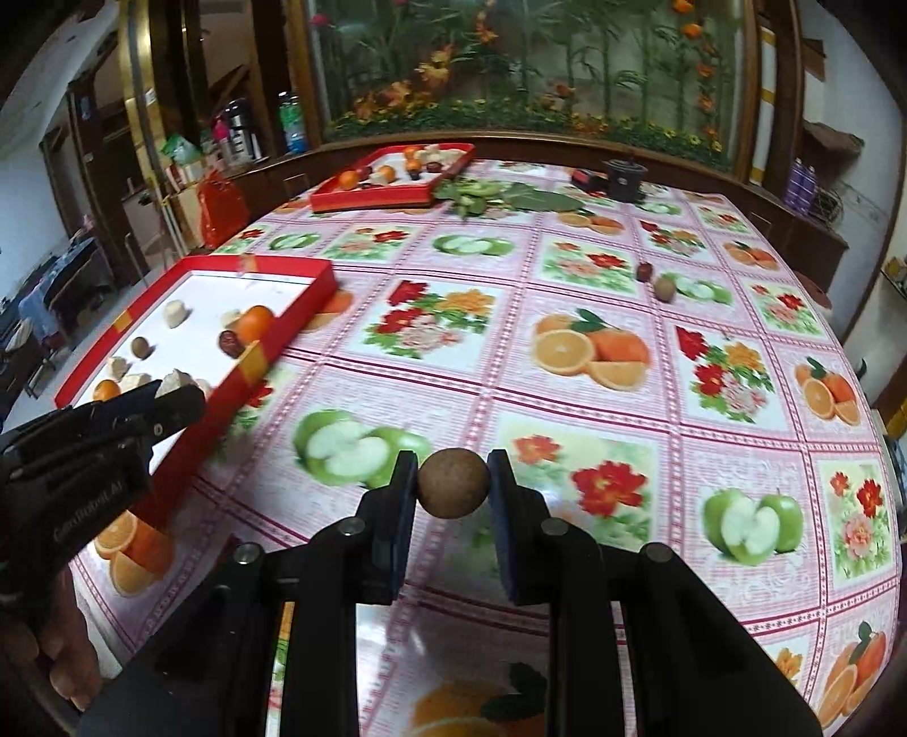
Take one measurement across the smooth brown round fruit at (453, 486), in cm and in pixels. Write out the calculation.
Actual size ~ 2.2 cm
Endpoints: (453, 448), (453, 519)
Size in pixels = 519 - 448 = 71 px
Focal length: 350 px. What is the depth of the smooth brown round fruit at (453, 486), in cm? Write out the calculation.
Distance = focal length * actual size / size in pixels = 350 * 2.2 / 71 = 10.8 cm
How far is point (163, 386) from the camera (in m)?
0.135
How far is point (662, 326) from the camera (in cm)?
24.5
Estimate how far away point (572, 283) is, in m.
0.288
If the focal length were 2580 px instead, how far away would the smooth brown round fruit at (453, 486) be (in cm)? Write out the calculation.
Distance = focal length * actual size / size in pixels = 2580 * 2.2 / 71 = 79.9 cm
